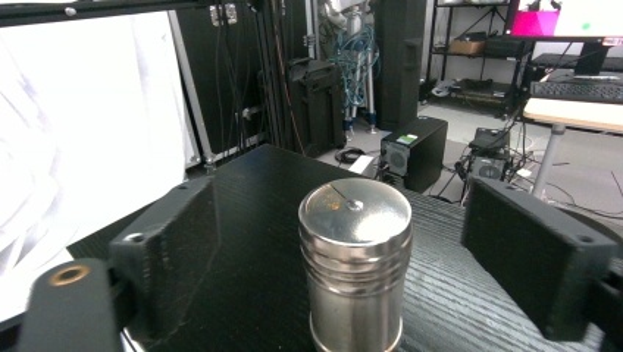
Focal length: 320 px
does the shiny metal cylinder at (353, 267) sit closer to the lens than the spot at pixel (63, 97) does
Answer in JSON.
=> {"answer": true}
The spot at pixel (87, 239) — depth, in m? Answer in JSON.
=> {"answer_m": 0.232}
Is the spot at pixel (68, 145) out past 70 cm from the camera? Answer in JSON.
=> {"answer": true}
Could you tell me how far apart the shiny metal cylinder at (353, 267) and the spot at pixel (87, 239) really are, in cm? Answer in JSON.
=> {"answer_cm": 22.0}
